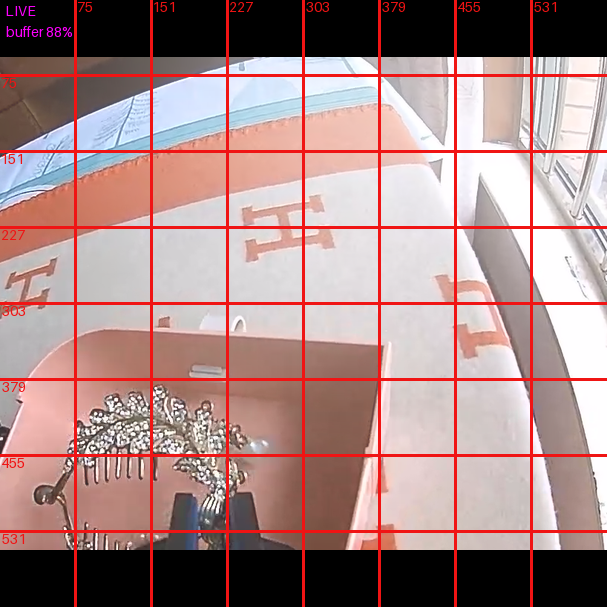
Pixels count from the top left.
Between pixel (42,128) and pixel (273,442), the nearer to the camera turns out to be pixel (273,442).
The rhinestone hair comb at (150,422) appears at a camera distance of 130 millimetres.
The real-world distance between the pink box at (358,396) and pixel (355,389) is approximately 4 millimetres.
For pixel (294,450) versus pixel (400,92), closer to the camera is pixel (294,450).
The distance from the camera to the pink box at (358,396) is 149 millimetres.
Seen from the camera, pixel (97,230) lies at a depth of 280 millimetres.
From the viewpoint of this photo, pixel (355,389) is 147 millimetres away.
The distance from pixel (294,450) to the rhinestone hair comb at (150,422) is 55 millimetres.
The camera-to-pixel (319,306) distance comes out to 208 millimetres.
